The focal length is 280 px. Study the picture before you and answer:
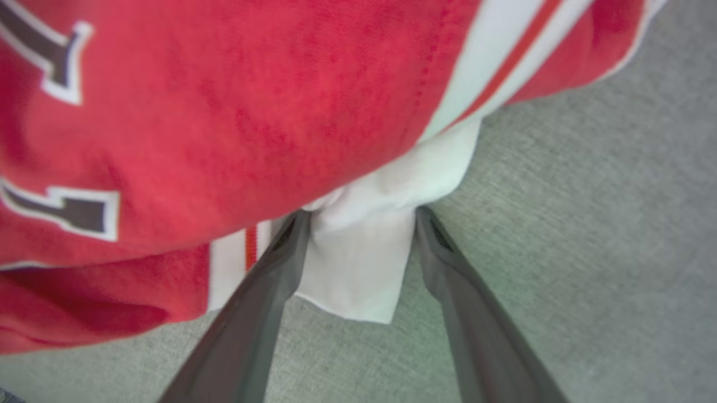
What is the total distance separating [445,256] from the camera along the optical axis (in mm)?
80

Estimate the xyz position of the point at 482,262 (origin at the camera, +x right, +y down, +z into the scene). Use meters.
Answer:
(0.043, 0.022, 0.093)

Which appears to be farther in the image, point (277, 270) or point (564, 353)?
point (564, 353)

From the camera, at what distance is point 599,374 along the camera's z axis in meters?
0.11

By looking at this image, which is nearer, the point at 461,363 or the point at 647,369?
the point at 461,363

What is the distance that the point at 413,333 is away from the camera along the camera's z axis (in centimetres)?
10.0

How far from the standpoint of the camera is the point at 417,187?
0.08 m

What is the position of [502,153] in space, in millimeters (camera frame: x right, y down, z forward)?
(45, -14, 84)

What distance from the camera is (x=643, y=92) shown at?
0.08 m

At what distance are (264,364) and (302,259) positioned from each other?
0.03 meters

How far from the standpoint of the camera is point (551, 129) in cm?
8.2

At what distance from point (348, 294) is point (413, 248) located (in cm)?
2.8

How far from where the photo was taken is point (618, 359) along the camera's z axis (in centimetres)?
10.6

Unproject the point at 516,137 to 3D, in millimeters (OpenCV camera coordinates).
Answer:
(49, -19, 83)

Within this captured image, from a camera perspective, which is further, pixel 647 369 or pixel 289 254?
pixel 647 369

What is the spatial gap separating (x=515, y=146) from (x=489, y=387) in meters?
0.07

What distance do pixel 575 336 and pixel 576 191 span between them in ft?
0.20

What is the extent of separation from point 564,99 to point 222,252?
0.387ft

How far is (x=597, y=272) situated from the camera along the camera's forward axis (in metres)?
0.10

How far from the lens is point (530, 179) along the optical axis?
8.6 cm
